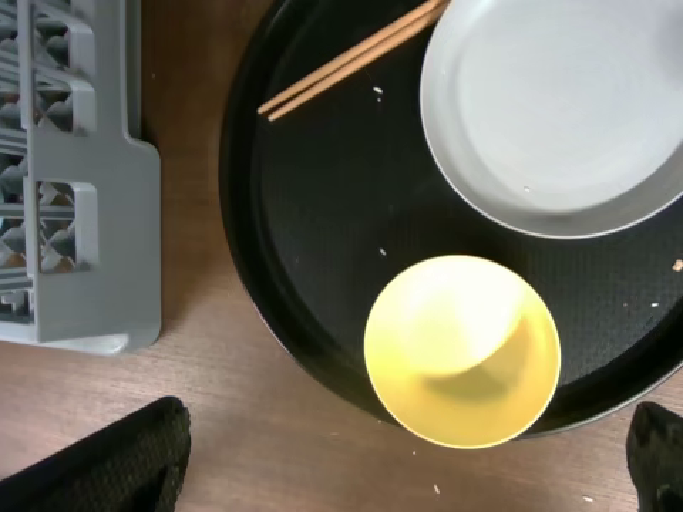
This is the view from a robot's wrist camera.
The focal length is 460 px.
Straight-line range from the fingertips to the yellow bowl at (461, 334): 23.3 centimeters.
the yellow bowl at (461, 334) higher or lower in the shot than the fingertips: Higher.
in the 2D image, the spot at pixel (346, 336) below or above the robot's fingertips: Above.
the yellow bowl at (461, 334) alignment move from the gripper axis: Right by 3.8 centimeters, down by 11.4 centimeters.
